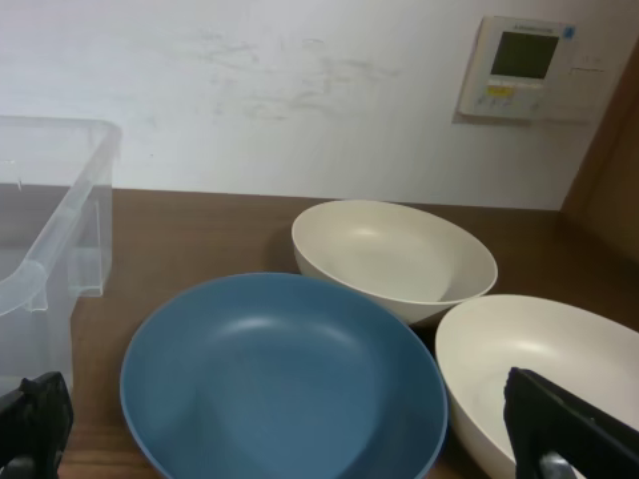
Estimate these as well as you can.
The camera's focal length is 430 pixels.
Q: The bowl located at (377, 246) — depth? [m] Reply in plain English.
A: The camera is 0.514 m from the bowl located at (377, 246).
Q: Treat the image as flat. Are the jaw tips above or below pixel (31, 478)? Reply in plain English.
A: In the image, the jaw tips are above pixel (31, 478).
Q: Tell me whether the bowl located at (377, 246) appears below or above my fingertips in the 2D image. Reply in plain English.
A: The bowl located at (377, 246) appears above the fingertips in the 2D image.
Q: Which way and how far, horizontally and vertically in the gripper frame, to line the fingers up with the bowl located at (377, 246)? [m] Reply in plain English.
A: To center the bowl located at (377, 246) on the tool axis, the gripper moves 0.116 m right and 0.152 m down.
